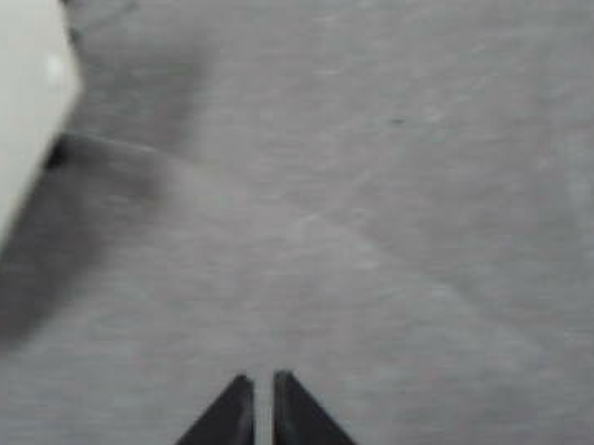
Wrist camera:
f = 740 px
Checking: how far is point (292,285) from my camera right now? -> Approximately 12.7 inches.
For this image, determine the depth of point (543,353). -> 11.3 inches.
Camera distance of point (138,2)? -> Its depth is about 25.5 inches.
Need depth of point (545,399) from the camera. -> Close to 10.5 inches.
